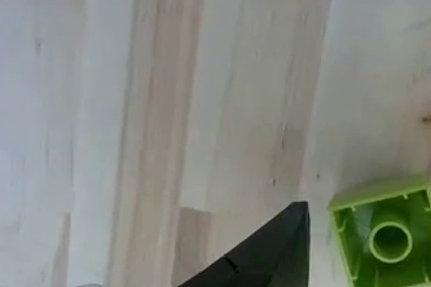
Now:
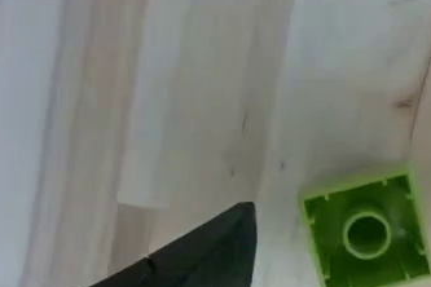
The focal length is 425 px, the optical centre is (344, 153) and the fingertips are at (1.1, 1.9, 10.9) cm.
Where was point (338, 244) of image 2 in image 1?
[365, 249]
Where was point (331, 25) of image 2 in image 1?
[361, 48]
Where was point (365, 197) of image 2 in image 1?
[389, 208]
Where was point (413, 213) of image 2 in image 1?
out of view
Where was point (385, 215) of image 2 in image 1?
[407, 225]
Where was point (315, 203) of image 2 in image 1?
[344, 213]
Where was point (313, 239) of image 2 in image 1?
[342, 245]
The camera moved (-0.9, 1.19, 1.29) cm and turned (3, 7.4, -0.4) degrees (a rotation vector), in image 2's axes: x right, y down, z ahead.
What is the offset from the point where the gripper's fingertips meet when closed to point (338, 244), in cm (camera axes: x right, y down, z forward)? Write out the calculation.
Match in image 1: (365, 249)
Lens distortion: small
Corrected for the turn = (365, 249) rotated by (-3, -7.4, 0.4) degrees = (309, 273)
Shift in x = 309 - 338 = -29 px
Pixels from centre = 309 - 344 = -35 px
Depth = (focal length * move right - pixels from centre * move ahead) / shift = (425 * (-0.9) - (-35) * 1.29) / (-29) = (-382.5 - (-45.15)) / (-29) = -337.35 / (-29) = 11.6 cm
Right of the camera = (x - centre x) * depth / focal length = (338 - 344) * 11.6 / 425 = -0.2 cm
Down from the camera = (y - centre y) * depth / focal length = (244 - 153) * 11.6 / 425 = 2.5 cm
From the fingertips = (right, down, depth) - fingertips = (-0.2, 2.5, 11.6) - (1.1, 1.9, 10.9) = (-1.3, 0.6, 0.7) cm
If I closed now, would that point be between the fingertips? yes
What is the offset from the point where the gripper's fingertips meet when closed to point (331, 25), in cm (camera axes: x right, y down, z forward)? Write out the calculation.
Match in image 1: (361, 48)
Lens distortion: small
Corrected for the turn = (361, 48) rotated by (-3, -7.4, 0.4) degrees = (307, 71)
Shift in y = 71 - 25 = 46 px
Pixels from centre = 71 - 153 = -82 px
Depth = (focal length * move down - pixels from centre * move ahead) / shift = (425 * 1.19 - (-82) * 1.29) / 46 = (505.75 - (-105.78)) / 46 = 611.53 / 46 = 13.3 cm
Right of the camera = (x - centre x) * depth / focal length = (331 - 344) * 13.3 / 425 = -0.4 cm
Down from the camera = (y - centre y) * depth / focal length = (25 - 153) * 13.3 / 425 = -4.0 cm
From the fingertips = (right, down, depth) - fingertips = (-0.4, -4.0, 13.3) - (1.1, 1.9, 10.9) = (-1.5, -5.9, 2.4) cm
If I closed now, would that point be between the fingertips? no
